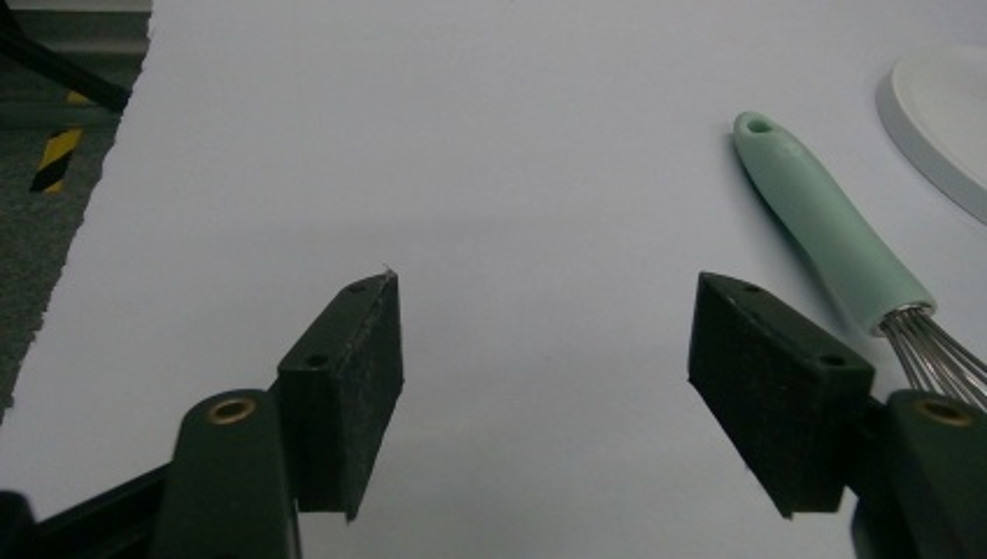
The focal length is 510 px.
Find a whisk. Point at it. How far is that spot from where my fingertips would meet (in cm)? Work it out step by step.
Where the fingertips would meet: pixel (536, 313), depth ≈ 11.4 cm
Whisk: pixel (869, 278), depth ≈ 17.0 cm
Ahead = object depth - fingertip depth = 17.0 - 11.4 = 5.6 cm
Right of the fingertips ≈ 11.8 cm
Down from the fingertips ≈ -0.8 cm
Distance = √(ahead² + right² + down²) = √(5.6² + 11.8² + (-0.8)²) = 13.1 cm
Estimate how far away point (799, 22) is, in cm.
34.6
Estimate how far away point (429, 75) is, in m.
0.251
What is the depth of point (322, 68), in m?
0.244
